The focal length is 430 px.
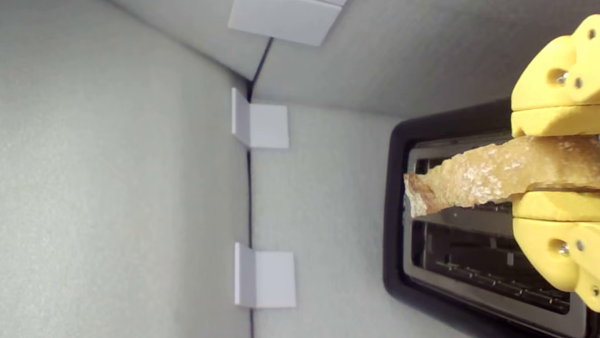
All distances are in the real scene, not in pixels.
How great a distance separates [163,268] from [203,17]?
0.31m

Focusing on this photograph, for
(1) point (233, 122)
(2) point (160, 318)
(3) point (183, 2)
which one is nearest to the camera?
(2) point (160, 318)

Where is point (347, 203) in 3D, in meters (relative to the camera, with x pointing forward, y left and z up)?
(0.679, -0.076, -0.055)

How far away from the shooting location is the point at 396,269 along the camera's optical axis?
0.56 metres

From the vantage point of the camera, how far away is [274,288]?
22.60 inches

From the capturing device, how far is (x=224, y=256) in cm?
51.5

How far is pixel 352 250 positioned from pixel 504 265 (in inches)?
8.02

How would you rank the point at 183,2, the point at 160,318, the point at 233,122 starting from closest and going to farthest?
the point at 160,318, the point at 183,2, the point at 233,122

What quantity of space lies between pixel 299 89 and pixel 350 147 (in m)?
0.13

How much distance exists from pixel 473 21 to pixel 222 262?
0.43m

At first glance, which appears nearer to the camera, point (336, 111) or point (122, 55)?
point (122, 55)

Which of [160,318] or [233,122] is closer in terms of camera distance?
[160,318]

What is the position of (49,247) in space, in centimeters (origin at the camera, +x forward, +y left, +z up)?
(34.3, 20.6, -6.4)

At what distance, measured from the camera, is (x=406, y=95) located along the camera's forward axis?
0.72m

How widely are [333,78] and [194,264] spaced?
36.3cm

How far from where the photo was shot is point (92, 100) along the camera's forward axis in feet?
1.40

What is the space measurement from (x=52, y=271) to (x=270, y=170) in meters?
0.36

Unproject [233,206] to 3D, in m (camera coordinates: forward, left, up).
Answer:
(0.568, 0.089, -0.050)

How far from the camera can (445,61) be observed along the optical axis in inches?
24.97

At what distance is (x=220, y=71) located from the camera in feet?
2.05

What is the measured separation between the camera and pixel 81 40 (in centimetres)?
44.2

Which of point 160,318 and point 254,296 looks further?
point 254,296

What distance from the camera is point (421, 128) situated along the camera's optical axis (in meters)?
0.54
